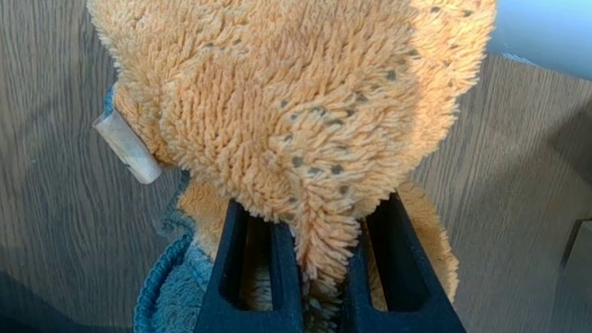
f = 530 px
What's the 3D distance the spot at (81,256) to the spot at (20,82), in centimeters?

16 centimetres

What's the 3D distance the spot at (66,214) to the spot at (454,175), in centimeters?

32 centimetres

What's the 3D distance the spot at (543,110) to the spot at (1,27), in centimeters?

40 centimetres

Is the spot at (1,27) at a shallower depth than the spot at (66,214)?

yes

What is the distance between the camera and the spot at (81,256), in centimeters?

46 centimetres

